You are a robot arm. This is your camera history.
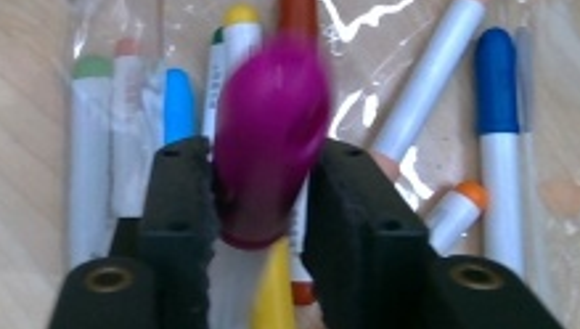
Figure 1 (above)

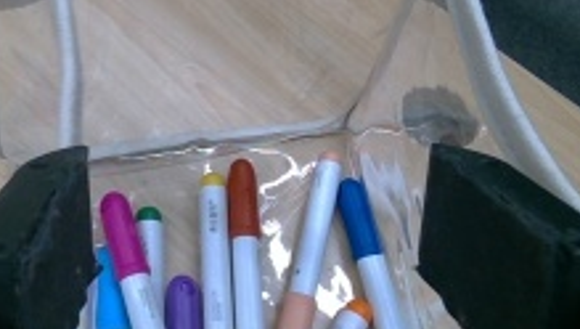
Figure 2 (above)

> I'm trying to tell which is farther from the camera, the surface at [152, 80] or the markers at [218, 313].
the surface at [152, 80]
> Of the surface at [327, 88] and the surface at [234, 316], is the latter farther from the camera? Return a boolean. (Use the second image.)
false
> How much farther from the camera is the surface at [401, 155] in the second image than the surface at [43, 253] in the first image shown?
15 cm
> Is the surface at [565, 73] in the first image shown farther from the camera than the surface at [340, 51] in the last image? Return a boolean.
false
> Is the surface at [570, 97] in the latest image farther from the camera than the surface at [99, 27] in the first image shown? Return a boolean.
true
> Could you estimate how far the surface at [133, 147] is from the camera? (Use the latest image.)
approximately 32 cm
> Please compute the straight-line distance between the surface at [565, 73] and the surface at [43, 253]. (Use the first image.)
approximately 24 cm
